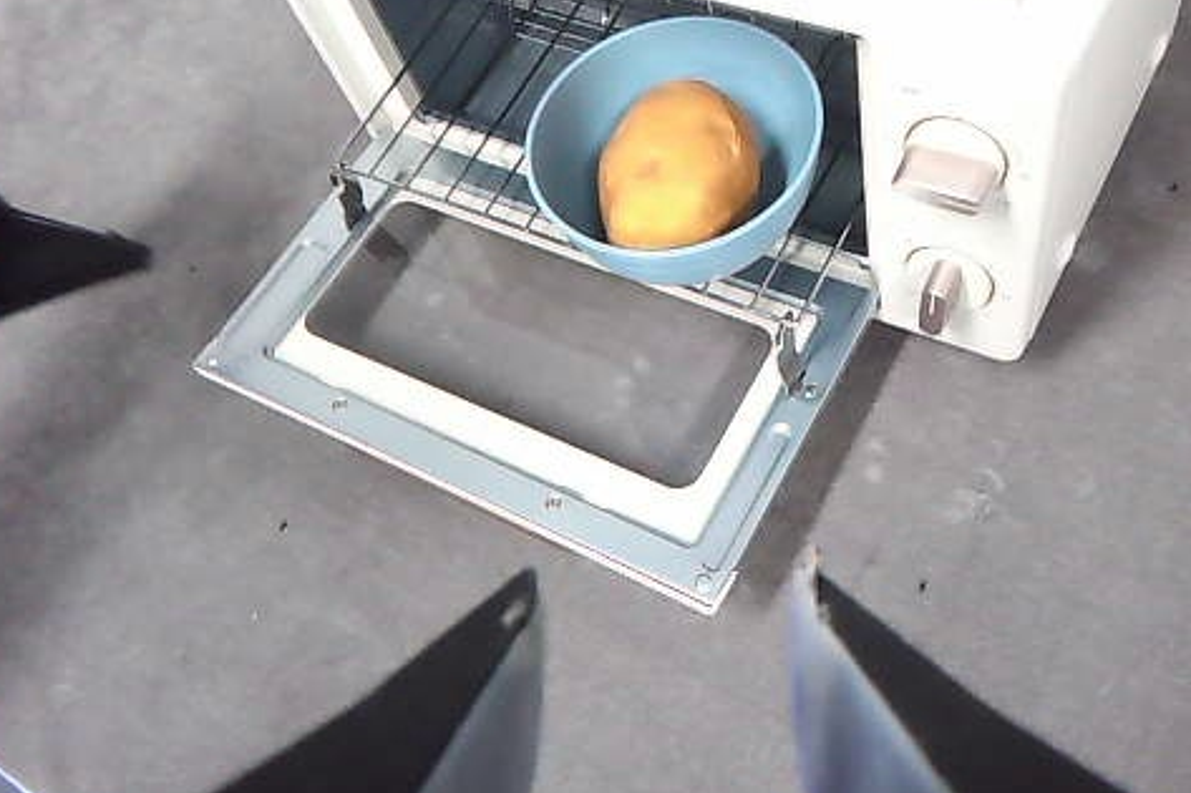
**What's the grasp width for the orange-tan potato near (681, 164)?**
Around 2.7 in, I'd say.

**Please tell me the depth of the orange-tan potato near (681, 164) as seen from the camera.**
17.9 in.

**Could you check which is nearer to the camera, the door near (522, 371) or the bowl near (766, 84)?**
The bowl, it seems.

